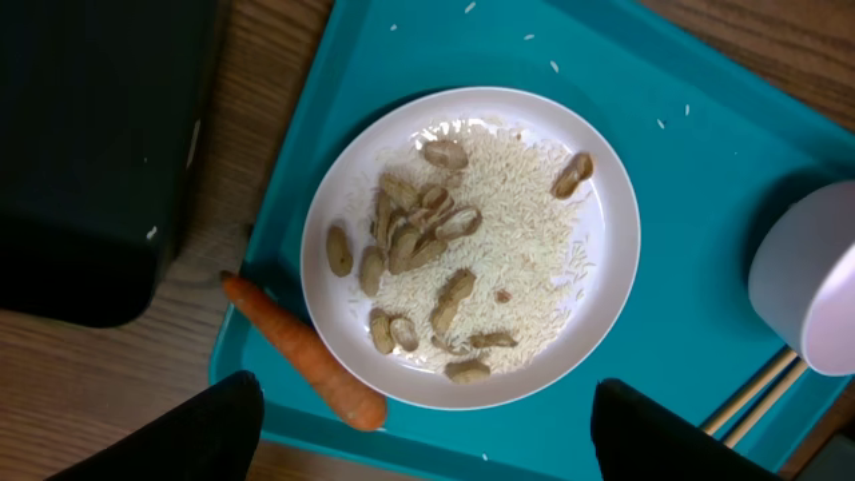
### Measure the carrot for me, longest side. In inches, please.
Tip to tip, the carrot measures about 4.9 inches.

